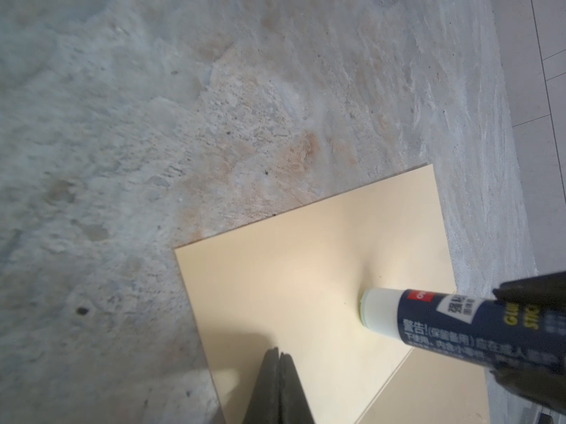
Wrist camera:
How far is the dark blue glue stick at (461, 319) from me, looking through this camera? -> 9.5 centimetres or so.
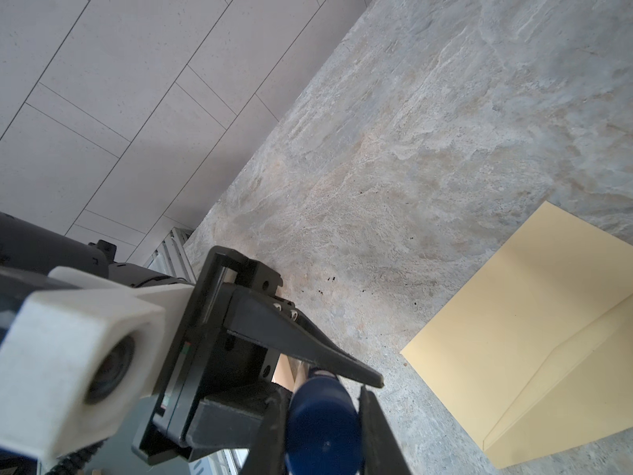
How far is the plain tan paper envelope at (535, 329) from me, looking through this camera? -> 24.4 centimetres or so.
